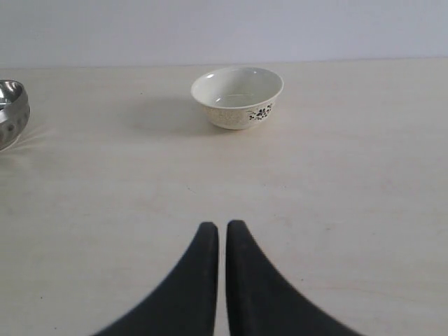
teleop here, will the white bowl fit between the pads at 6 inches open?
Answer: Yes
